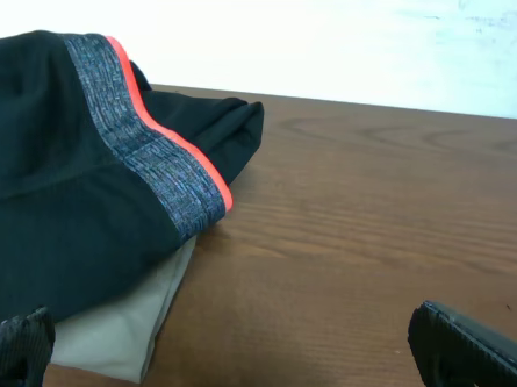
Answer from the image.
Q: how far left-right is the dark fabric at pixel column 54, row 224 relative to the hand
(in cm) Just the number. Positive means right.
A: -9.1
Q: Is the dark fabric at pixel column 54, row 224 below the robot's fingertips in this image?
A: no
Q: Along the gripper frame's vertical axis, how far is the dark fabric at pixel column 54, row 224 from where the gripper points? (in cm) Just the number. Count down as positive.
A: 2.9
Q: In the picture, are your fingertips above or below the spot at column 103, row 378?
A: above
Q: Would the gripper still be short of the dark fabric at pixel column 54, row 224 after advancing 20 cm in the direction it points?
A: no
